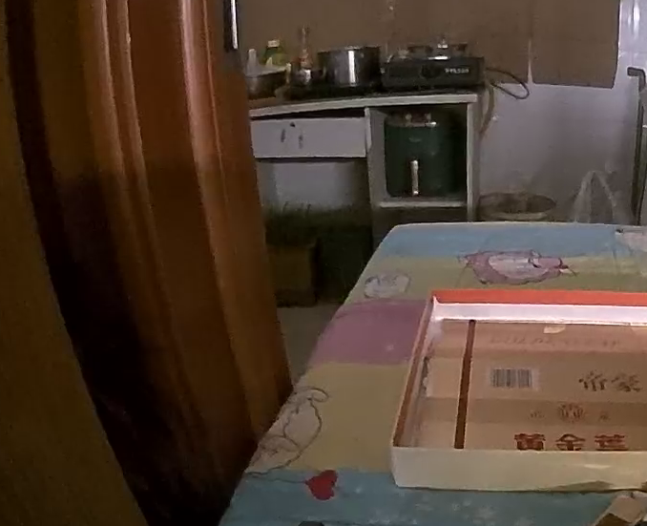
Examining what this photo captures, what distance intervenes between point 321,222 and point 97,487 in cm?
199.3

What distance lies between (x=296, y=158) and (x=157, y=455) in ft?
6.566

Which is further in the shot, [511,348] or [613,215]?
[613,215]

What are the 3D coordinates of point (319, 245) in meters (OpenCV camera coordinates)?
(-0.017, -0.064, 2.191)

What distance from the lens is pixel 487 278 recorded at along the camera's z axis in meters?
0.631

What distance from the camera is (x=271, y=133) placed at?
6.420ft

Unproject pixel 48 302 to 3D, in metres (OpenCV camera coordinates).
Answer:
(-0.127, 0.011, 0.248)

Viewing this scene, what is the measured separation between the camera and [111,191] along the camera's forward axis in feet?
1.012

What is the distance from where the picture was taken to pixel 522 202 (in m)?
2.124

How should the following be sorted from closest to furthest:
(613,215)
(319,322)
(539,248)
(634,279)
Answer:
(634,279)
(539,248)
(613,215)
(319,322)

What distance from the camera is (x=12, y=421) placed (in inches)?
8.71

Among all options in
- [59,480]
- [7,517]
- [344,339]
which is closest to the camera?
[7,517]

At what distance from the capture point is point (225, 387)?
0.392m

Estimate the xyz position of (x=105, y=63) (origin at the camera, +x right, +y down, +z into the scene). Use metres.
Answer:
(-0.121, -0.109, 0.288)

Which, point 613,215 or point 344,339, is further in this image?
point 613,215

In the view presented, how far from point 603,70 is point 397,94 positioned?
87.7cm

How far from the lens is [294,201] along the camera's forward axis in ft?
7.594

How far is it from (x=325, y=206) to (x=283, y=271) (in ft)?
1.015

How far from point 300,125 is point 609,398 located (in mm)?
1652

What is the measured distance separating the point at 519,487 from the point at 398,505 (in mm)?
75

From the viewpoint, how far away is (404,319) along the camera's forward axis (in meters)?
0.556

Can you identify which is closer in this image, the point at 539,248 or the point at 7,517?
the point at 7,517

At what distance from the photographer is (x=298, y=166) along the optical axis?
2.275 m
